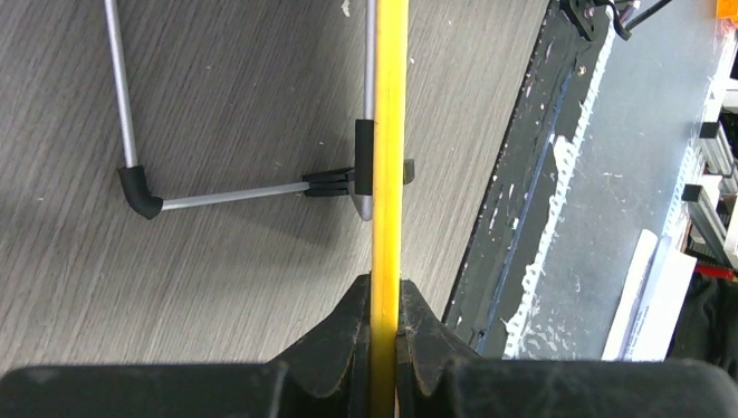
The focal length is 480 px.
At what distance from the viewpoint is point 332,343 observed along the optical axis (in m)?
0.089

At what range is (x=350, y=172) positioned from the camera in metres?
0.307

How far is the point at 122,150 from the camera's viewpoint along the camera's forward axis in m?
0.226

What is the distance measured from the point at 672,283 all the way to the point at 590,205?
0.858ft

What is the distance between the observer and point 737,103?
3.285 m

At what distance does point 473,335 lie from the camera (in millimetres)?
430

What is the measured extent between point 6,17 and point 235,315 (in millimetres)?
169

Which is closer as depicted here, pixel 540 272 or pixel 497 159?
pixel 497 159

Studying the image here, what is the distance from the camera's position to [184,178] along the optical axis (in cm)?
24.7

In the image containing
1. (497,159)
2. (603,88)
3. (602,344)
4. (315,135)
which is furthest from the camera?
(602,344)

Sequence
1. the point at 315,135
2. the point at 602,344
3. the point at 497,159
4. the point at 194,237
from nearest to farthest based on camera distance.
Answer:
1. the point at 194,237
2. the point at 315,135
3. the point at 497,159
4. the point at 602,344

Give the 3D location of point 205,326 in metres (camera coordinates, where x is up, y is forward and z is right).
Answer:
(-0.064, 0.263, -0.088)

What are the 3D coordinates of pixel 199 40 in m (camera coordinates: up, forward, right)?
(0.082, 0.243, -0.083)

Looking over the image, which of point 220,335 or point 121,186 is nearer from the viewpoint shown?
point 121,186

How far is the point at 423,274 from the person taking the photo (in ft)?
1.236

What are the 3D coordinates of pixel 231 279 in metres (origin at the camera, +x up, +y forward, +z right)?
(-0.040, 0.271, -0.076)

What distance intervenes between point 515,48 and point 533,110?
0.200ft

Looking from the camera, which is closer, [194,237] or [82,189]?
[82,189]

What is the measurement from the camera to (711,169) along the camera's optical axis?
85.6 centimetres

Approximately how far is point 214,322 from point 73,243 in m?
0.082

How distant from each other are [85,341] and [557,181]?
1.415ft

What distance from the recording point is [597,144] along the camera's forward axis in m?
0.540

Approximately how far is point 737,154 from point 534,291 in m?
3.850
